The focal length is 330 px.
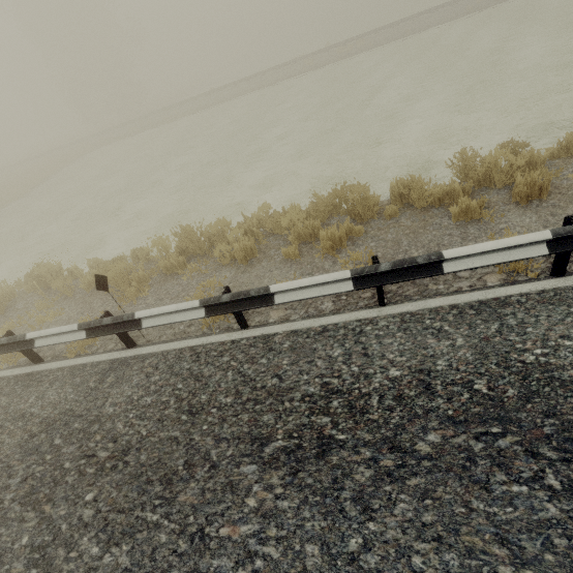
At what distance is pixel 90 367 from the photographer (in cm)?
511

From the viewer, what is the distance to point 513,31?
1921 cm

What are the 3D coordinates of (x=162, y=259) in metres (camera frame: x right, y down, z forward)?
(-2.82, -0.62, 7.40)

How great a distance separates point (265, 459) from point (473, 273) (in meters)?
3.63

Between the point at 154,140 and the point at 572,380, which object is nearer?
the point at 572,380

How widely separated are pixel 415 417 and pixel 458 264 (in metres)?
1.76

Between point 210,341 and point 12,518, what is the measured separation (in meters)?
2.84

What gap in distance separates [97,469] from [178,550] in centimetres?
147

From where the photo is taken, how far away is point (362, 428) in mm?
3134

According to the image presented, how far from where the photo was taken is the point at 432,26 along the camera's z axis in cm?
2596

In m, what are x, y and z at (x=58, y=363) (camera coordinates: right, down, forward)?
(-3.91, 1.32, 5.46)

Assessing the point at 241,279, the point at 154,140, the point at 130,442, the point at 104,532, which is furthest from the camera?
the point at 154,140

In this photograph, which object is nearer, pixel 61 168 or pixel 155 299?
pixel 155 299

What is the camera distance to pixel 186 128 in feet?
90.1

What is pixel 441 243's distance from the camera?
5.35 meters

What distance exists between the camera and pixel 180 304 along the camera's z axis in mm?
4376

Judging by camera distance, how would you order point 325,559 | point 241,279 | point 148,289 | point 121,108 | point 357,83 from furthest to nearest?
point 121,108 → point 357,83 → point 148,289 → point 241,279 → point 325,559

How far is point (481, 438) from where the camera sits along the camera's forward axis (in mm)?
2808

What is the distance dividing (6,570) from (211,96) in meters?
34.8

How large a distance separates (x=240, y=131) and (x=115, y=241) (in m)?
11.8

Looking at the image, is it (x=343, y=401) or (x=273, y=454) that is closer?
(x=273, y=454)

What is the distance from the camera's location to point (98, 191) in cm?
1822

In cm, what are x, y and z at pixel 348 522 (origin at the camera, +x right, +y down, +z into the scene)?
(47, 184, 256)
